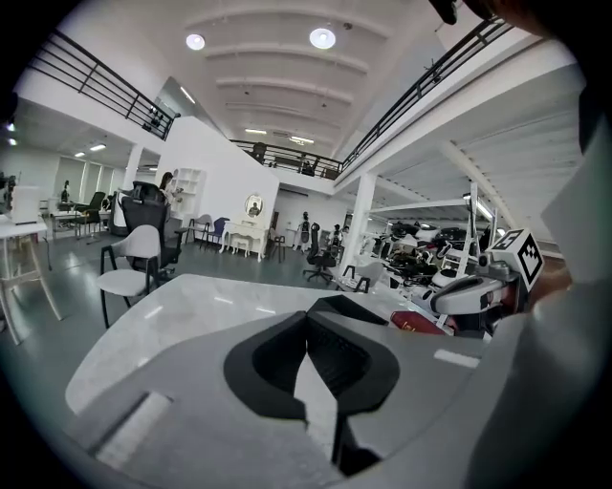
Between the spot at pixel (224, 218) and the spot at pixel (347, 206), the one more in the foreground is the spot at pixel (224, 218).
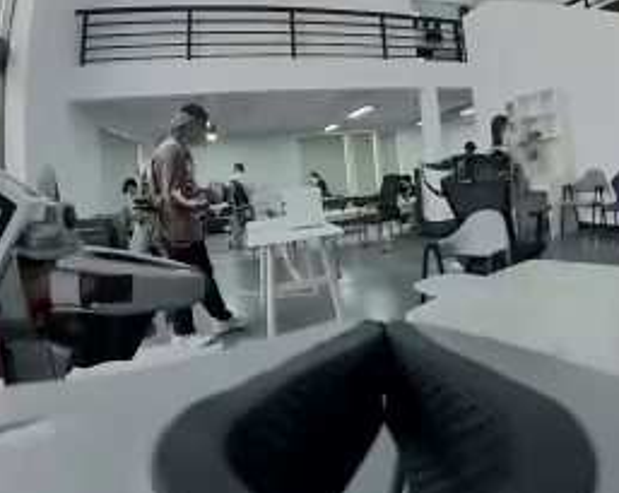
Between the spot at pixel (97, 27) and the spot at pixel (540, 246), the one more in the foreground is the spot at pixel (540, 246).
